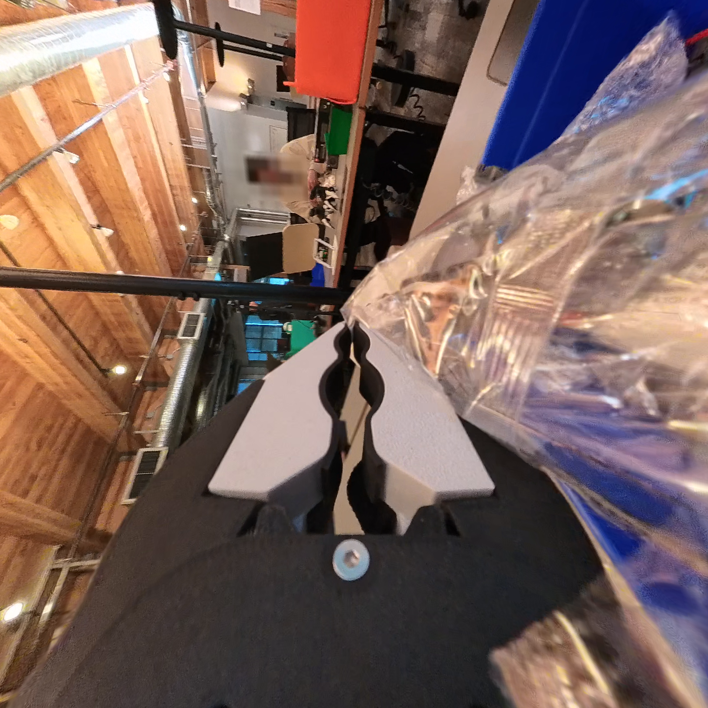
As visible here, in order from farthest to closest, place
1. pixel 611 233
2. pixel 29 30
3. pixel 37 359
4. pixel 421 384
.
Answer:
pixel 37 359, pixel 29 30, pixel 421 384, pixel 611 233

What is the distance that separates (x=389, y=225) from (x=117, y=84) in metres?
4.67

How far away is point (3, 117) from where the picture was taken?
238.0 centimetres

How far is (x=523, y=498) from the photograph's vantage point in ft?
0.20

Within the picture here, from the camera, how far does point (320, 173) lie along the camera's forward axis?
202.7cm

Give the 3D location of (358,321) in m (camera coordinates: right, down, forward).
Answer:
(0.002, -0.014, 0.128)

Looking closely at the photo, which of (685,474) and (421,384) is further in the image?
(421,384)

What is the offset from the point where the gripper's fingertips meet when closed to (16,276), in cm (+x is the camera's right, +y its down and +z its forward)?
(-78.5, -16.4, 53.9)

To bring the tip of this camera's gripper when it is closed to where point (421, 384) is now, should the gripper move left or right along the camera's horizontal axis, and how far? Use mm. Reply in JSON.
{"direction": "right", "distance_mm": 21}

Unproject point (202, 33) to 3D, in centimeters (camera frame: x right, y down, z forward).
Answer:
(-113.2, -239.4, 222.0)

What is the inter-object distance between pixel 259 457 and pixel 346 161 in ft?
6.06

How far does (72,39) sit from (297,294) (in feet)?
11.37

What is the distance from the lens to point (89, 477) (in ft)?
12.25

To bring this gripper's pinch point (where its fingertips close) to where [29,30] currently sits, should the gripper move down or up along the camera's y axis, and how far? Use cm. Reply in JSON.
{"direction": "up", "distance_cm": 220.6}

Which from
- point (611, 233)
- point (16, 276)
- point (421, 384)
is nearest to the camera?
point (611, 233)

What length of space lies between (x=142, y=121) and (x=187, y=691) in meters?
6.40

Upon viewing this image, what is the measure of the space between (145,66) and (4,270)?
614.3 centimetres

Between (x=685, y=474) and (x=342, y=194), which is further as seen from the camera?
(x=342, y=194)

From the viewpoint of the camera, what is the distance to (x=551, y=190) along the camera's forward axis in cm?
8.5

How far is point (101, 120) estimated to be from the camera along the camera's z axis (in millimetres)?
3417

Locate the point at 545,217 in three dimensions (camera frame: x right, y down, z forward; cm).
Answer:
(5.3, -3.7, 8.2)

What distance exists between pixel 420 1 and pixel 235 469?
11.872 feet

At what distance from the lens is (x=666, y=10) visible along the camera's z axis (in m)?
0.17

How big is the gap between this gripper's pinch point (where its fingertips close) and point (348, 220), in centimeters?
183.0

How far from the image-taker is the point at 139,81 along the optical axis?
4151mm

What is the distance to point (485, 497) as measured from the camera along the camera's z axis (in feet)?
0.21

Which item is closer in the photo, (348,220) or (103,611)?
(103,611)
